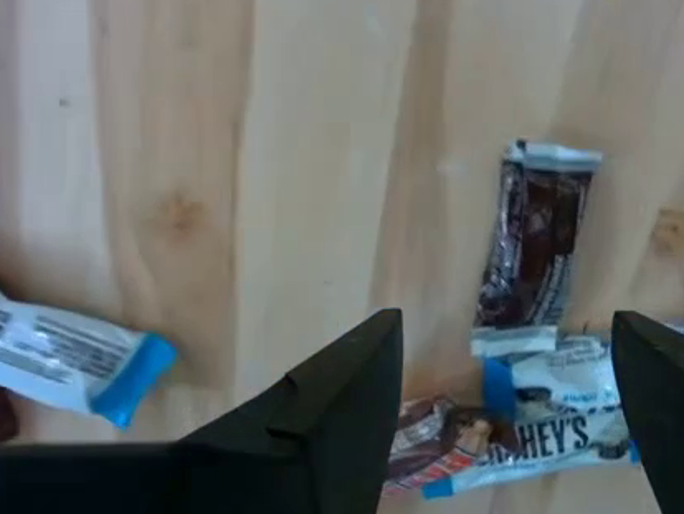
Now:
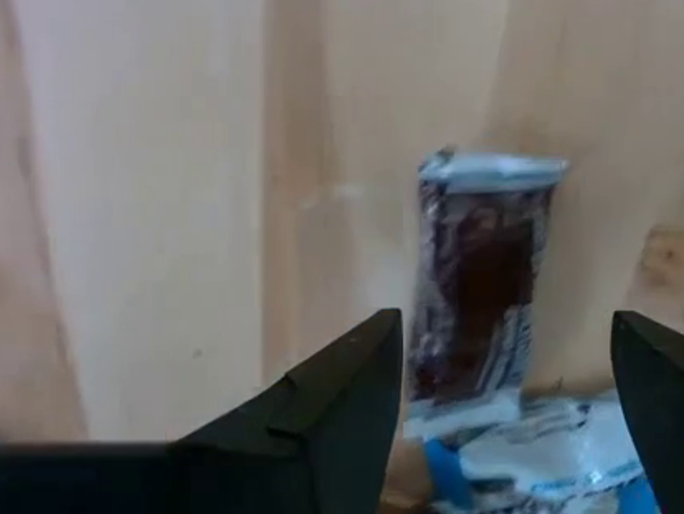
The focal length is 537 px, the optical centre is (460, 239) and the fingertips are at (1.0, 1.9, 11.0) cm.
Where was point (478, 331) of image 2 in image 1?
[533, 271]
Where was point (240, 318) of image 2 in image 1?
[359, 257]
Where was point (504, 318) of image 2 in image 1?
[553, 262]
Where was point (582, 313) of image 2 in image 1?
[609, 266]
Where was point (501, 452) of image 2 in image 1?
[541, 370]
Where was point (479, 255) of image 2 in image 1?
[538, 216]
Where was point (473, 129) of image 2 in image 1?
[541, 125]
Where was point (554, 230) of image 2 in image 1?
[592, 203]
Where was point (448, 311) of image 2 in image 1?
[512, 255]
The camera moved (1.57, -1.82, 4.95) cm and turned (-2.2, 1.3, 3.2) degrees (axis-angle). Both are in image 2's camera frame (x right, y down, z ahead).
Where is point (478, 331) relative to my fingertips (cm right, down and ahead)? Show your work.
Match in image 1: (533, 271)
Lens distortion: small
Without the rotation = (533, 271) rotated by (2.2, -1.3, -3.2) degrees = (522, 247)
Shift in y = 247 − 331 = -84 px
Pixels from centre = 247 − 239 = 8 px
Depth = (focal length × move down − pixels from centre × move ahead) ÷ shift = (537 × (-1.82) − 8 × 4.95) ÷ (-84) = (-977.34 − 39.6) ÷ (-84) = -1016.94 ÷ (-84) = 12.1 cm
Right of the camera = (x − centre x) × depth ÷ focal length = (478 − 460) × 12.1 ÷ 537 = 0.4 cm
Down from the camera = (y − centre y) × depth ÷ focal length = (331 − 239) × 12.1 ÷ 537 = 2.1 cm
From the fingertips = (right, down, depth) − fingertips = (0.4, 2.1, 12.1) − (1.0, 1.9, 11.0) = (-0.6, 0.2, 1.1) cm
Would the fingertips close on that exact spot? maybe
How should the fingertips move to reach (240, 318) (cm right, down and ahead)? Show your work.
Match in image 1: (359, 257)
Lens distortion: small
Without the rotation = (359, 257) rotated by (2.2, -1.3, -3.2) degrees = (347, 242)
Shift in x = 347 − 240 = 107 px
Pixels from centre = 347 − 460 = -113 px
Depth = (focal length × move right − pixels from centre × move ahead) ÷ shift = (537 × 1.57 − (-113) × 4.95) ÷ 107 = (843.09 − (-559.35)) ÷ 107 = 1402.44 ÷ 107 = 13.1 cm
Right of the camera = (x − centre x) × depth ÷ focal length = (240 − 460) × 13.1 ÷ 537 = -5.4 cm
Down from the camera = (y − centre y) × depth ÷ focal length = (318 − 239) × 13.1 ÷ 537 = 1.9 cm
From the fingertips = (right, down, depth) − fingertips = (-5.4, 1.9, 13.1) − (1.0, 1.9, 11.0) = (-6.4, 0.0, 2.1) cm
Would the fingertips close on that exact spot? no
